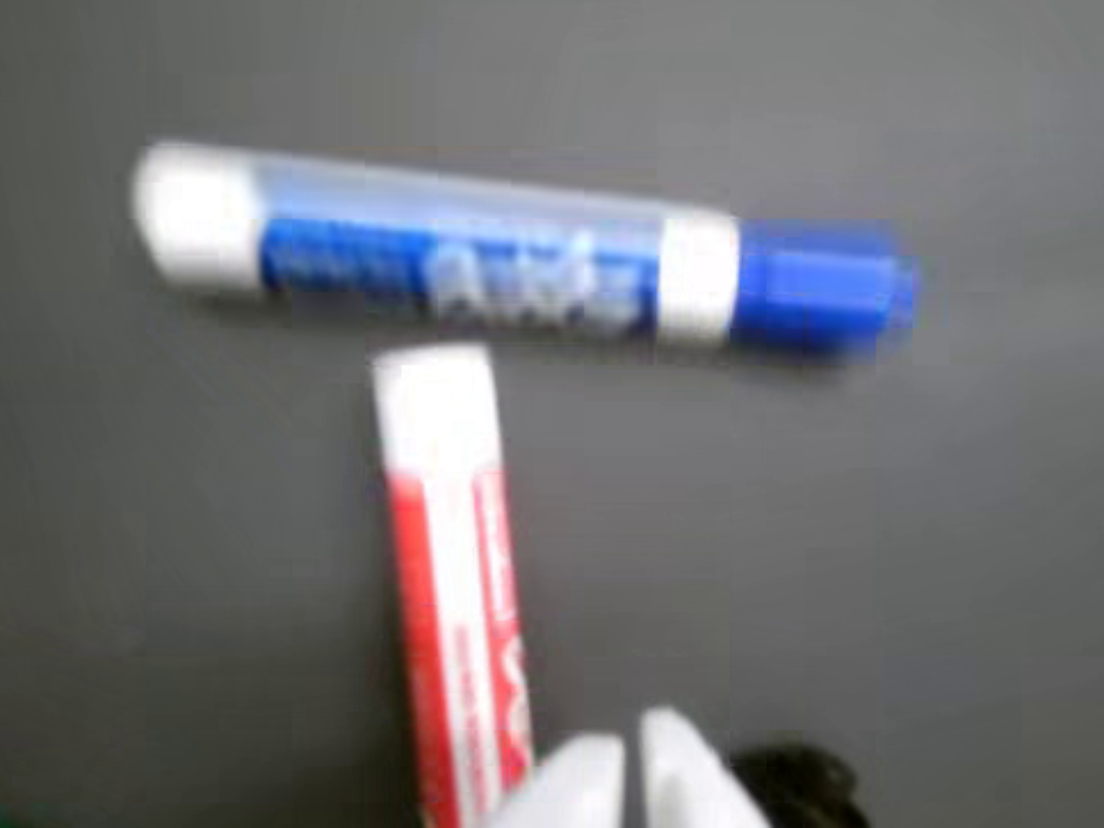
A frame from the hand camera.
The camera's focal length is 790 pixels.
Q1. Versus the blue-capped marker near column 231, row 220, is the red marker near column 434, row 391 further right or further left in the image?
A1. right

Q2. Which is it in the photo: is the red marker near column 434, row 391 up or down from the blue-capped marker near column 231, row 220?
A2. down

